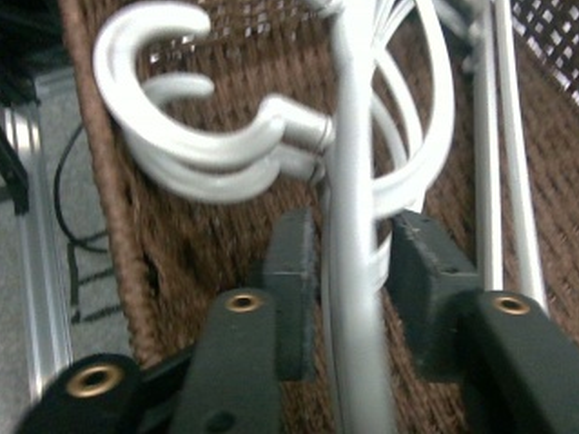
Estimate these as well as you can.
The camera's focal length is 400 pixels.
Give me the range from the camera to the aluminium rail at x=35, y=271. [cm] about 96.3 centimeters
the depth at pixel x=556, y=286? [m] about 0.202 meters
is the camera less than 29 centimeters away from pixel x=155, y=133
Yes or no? yes
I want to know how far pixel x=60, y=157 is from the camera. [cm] about 108.0 centimeters
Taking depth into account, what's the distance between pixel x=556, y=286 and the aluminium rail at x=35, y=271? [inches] about 41.9 inches
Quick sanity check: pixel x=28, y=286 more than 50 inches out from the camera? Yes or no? no
